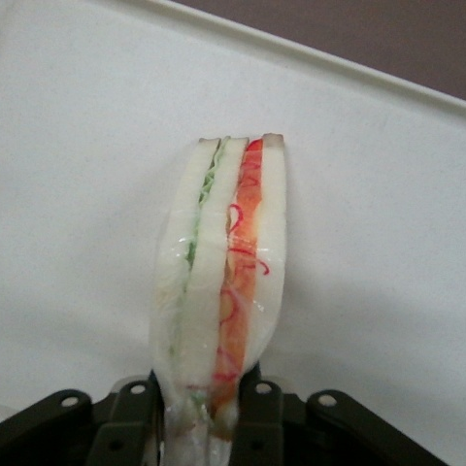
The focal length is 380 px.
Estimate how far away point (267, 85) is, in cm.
20.6
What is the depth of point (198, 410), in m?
0.117
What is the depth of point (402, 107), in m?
0.206
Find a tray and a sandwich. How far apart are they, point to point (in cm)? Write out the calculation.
Tray: at (413, 243), depth ≈ 21.2 cm
Sandwich: at (218, 282), depth ≈ 13.3 cm
Offset across the image ≈ 10.6 cm
Depth offset = 21.2 − 13.3 = 7.9 cm
Distance = √(offset across the image² + depth offset²) = √(10.6² + 7.9²) = 13.2 cm
